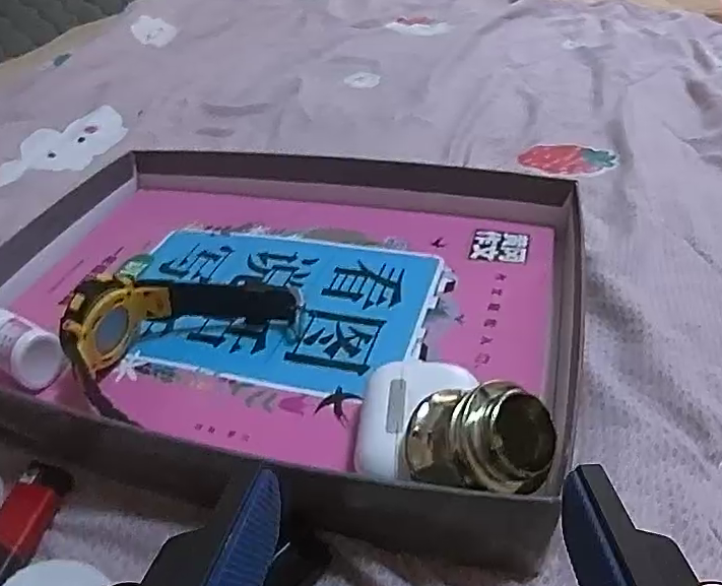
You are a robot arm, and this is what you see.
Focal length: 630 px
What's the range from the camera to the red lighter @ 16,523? 207 millimeters.
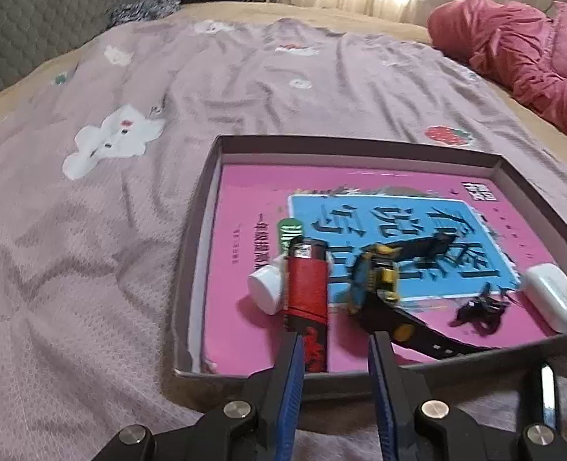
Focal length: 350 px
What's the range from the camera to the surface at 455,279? 221 millimeters.
